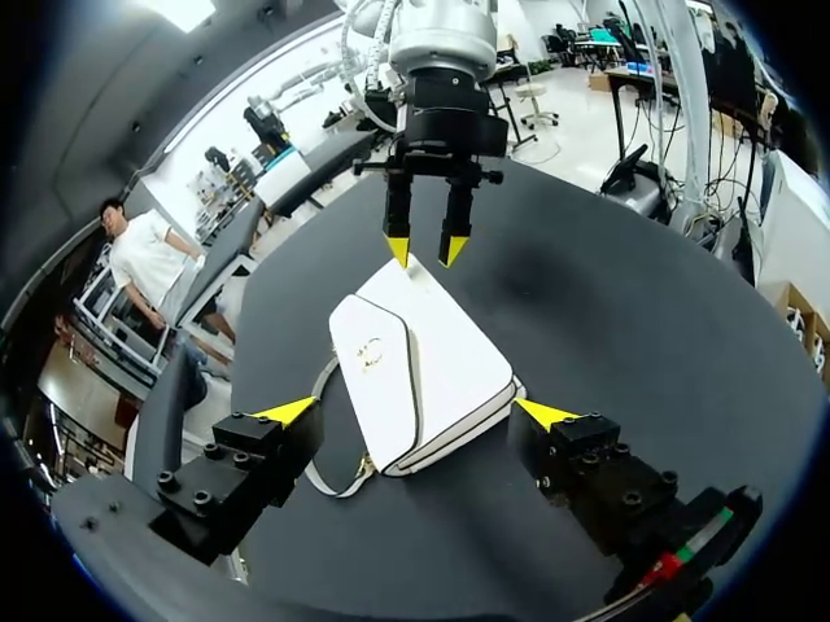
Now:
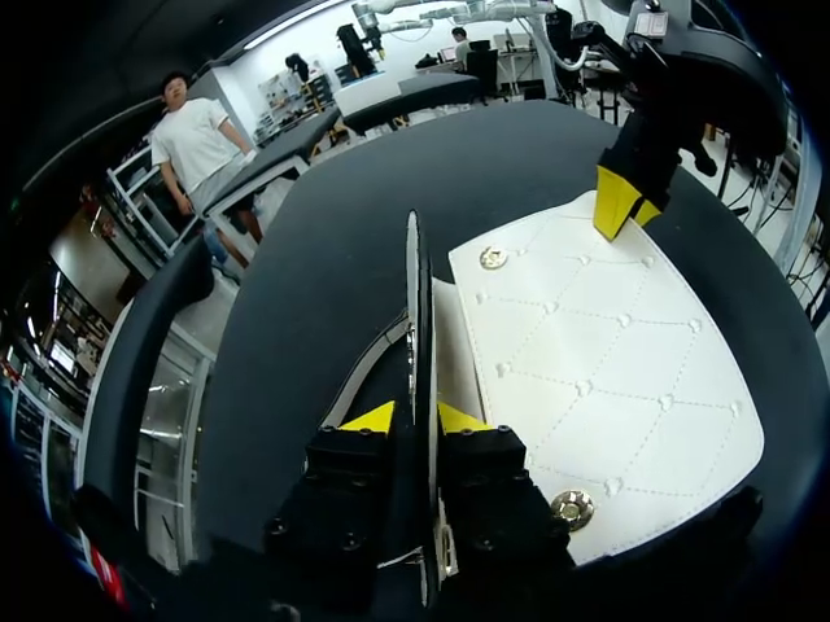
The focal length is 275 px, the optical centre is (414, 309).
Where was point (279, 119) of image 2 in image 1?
[214, 214]
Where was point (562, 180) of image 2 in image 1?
[418, 234]
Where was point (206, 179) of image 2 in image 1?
[168, 291]
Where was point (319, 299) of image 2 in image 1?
[284, 374]
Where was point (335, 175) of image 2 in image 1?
[273, 275]
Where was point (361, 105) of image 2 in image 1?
[278, 194]
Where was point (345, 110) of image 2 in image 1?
[267, 201]
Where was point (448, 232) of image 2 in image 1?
hidden
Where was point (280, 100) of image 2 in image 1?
[210, 195]
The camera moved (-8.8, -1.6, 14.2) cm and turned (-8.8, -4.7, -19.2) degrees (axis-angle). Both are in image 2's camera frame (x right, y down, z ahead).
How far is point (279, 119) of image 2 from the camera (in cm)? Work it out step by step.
Same point in image 1: (214, 214)
Lens distortion: too large to triangulate
Depth ≈ 382.5 cm
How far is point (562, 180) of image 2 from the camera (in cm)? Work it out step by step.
Same point in image 1: (418, 234)
Lens distortion: too large to triangulate
Depth ≈ 27.5 cm
